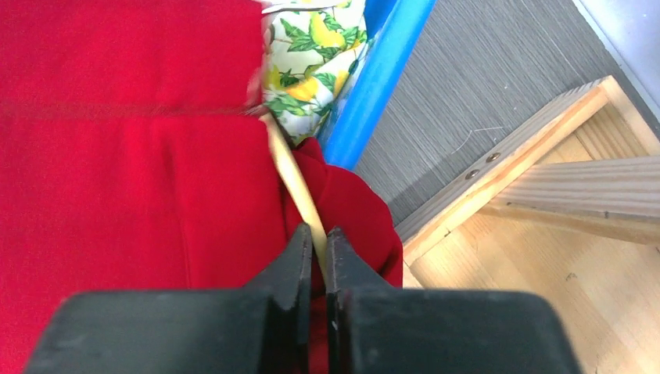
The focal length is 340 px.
> is the point at (305, 175) closer than 110mm to the camera
Yes or no?
No
> is the point at (561, 235) closer than 100mm to the camera
Yes or no?
No
> is the point at (615, 161) closer than 300mm to the camera
Yes or no?
Yes
